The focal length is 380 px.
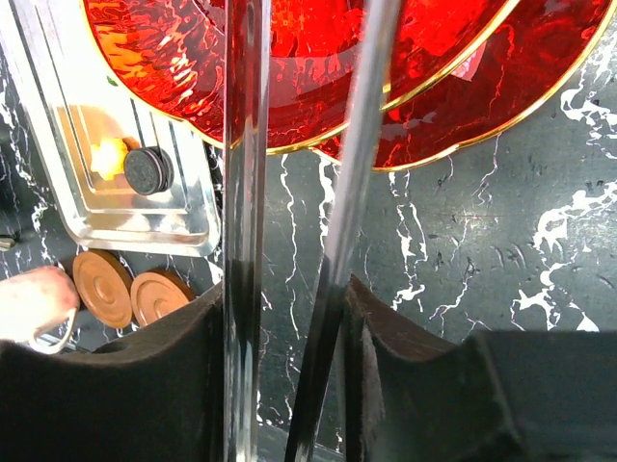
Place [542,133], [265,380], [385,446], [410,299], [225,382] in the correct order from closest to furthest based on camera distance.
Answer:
[385,446]
[225,382]
[542,133]
[410,299]
[265,380]

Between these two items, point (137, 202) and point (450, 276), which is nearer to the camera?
point (450, 276)

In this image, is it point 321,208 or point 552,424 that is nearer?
point 552,424

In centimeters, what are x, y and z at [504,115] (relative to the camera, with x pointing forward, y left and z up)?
(20.0, -10.4, 6.3)

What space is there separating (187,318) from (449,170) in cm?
20.6

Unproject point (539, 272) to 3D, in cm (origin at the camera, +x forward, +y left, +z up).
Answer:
(24.1, -14.7, -2.5)

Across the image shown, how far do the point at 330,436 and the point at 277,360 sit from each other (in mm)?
96

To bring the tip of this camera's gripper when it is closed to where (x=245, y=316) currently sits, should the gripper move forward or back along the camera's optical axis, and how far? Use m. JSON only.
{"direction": "back", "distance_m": 0.032}

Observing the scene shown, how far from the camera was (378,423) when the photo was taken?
7.3cm

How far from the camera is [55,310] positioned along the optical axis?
500 millimetres

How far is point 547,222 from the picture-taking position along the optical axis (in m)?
0.230

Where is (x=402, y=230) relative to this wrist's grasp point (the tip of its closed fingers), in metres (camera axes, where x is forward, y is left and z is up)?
(0.126, -0.076, 0.020)

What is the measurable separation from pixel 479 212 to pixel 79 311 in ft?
1.821

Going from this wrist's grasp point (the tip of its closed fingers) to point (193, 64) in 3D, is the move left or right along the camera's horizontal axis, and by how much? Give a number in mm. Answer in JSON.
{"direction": "left", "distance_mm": 40}

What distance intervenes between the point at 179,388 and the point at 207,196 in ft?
0.951

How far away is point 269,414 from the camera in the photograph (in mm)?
419

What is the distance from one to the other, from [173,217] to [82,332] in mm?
323

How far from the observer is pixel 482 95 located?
21.5 cm

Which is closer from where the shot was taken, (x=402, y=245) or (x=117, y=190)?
(x=402, y=245)

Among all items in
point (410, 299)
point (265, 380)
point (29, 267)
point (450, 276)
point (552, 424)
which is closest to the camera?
point (552, 424)

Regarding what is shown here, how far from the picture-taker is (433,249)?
0.883 feet

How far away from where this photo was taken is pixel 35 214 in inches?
20.36

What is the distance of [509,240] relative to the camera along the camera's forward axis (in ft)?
0.797

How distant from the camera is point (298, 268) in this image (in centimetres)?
33.1

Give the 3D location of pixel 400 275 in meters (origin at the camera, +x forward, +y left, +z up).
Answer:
(0.288, -0.069, -0.031)

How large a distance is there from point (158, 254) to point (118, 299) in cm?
10.8

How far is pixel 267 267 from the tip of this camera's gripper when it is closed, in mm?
201
